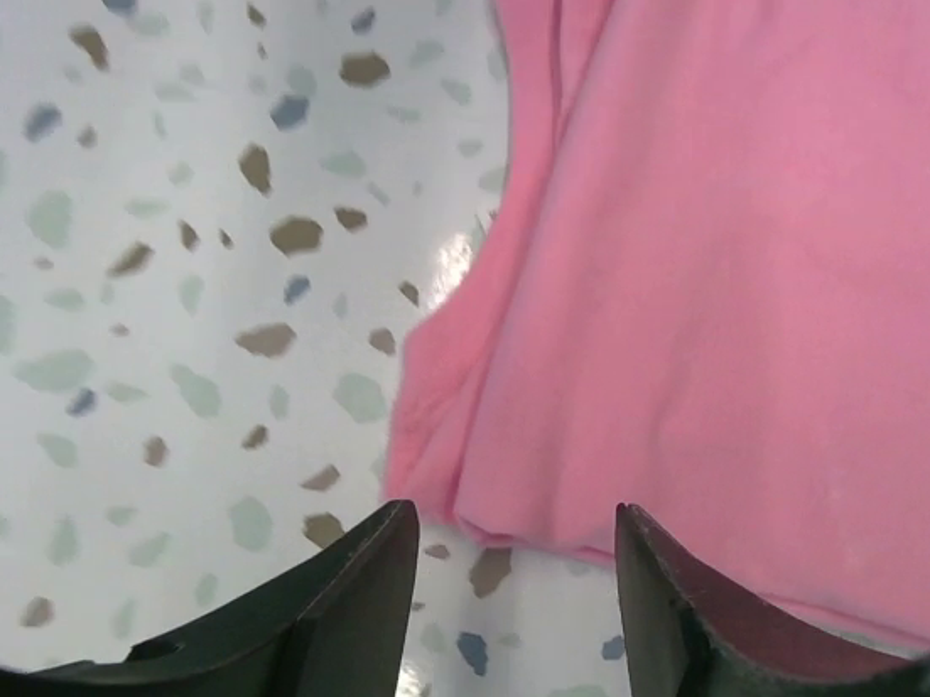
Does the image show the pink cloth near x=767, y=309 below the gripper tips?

No.

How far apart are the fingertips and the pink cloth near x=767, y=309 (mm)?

Close to 122 millimeters.

